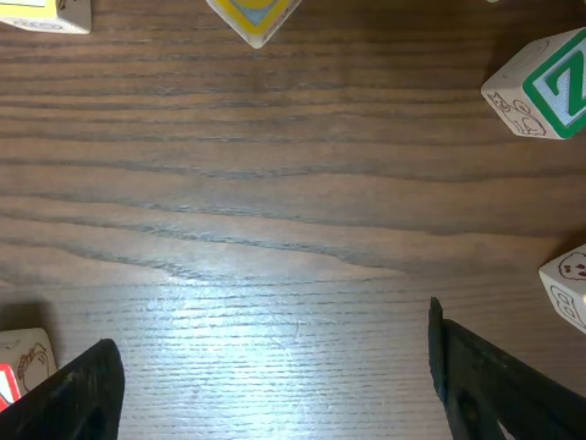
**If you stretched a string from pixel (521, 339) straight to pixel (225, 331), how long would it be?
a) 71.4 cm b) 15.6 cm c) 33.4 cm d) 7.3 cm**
b

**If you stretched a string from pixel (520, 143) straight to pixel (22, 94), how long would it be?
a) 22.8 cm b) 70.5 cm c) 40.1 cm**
a

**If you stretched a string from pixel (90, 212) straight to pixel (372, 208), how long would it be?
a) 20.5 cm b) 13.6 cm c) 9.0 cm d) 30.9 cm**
b

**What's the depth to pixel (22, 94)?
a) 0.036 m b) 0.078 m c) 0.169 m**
c

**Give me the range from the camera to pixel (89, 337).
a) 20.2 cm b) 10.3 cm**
a

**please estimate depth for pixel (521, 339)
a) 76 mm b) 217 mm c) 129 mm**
b

